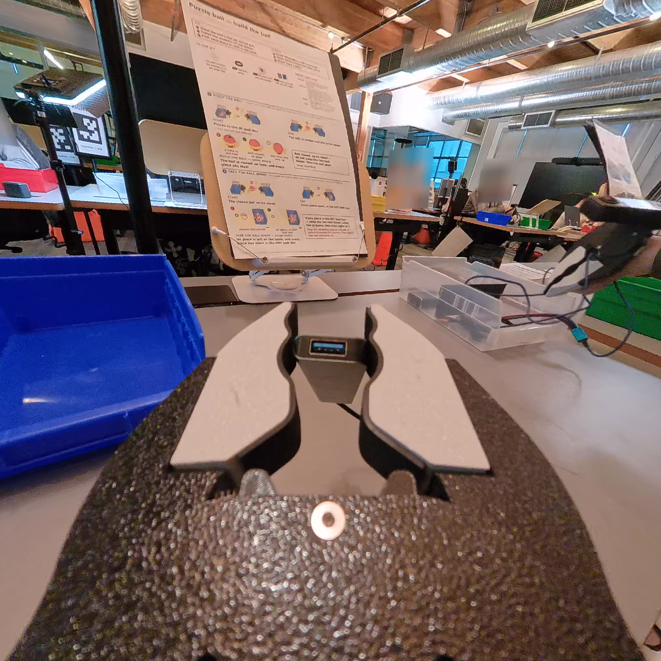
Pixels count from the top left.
Prompt: Distance of the spot at pixel (143, 360) from the lens? Give it in m.
Response: about 0.364 m

Prompt: Measure the spot at pixel (369, 447) to the spot at pixel (143, 360), straight line. Give it in m.
Response: about 0.388 m

Prompt: Estimate the depth separation of the spot at pixel (642, 70) relative to the spot at pixel (86, 96). Give it in m.
Response: about 2.679 m

Prompt: which of the spot at pixel (224, 268) and the spot at pixel (369, 447) does the camera see from farther away
Response: the spot at pixel (224, 268)

Prompt: Of the spot at pixel (653, 270) and the spot at pixel (403, 334), which is a longer way from the camera?
Response: the spot at pixel (653, 270)

